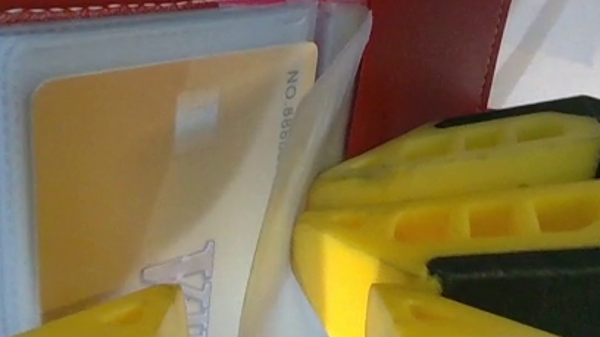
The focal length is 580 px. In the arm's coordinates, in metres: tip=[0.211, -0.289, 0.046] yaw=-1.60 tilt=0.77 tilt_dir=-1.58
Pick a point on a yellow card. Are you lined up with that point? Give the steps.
Yellow card: pixel (134, 172)
Where the gripper would land, going straight down: (207, 260)
Offset right in the picture ~ -0.012 m
Offset up in the picture ~ 0.024 m
Picture right, in the arm's axes = (cos(yaw), sin(yaw)) = (cos(-1.60), sin(-1.60)) = (-0.029, -1.000)
Picture up, in the arm's axes = (-sin(yaw), cos(yaw)) = (1.000, -0.029)
Move = offset right * picture right + offset up * picture up = -0.012 * (-0.029, -1.000) + 0.024 * (1.000, -0.029) = (0.024, 0.011) m
Target = tip + move = (0.211, -0.289) + (0.024, 0.011) = (0.235, -0.278) m
Length of the move = sqrt(0.024**2 + 0.011**2) = 0.026 m
Lined up (within 0.02 m)? 0.026 >= 0.02, so no
